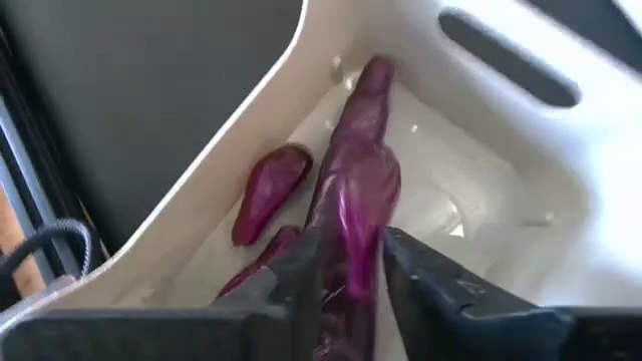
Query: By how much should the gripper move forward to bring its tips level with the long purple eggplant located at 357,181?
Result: 3.2 centimeters.
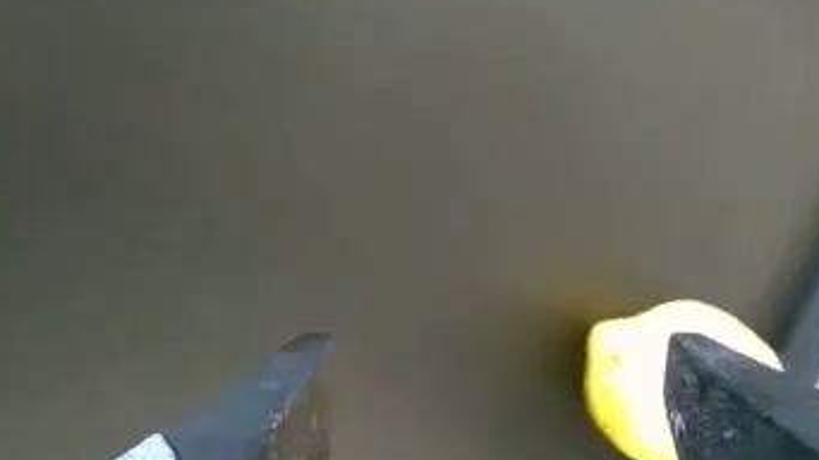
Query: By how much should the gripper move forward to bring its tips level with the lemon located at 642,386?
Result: 9.3 centimeters.
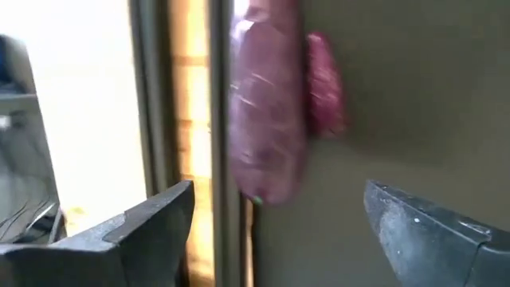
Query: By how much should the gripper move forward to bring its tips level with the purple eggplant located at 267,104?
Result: 3.6 centimeters.
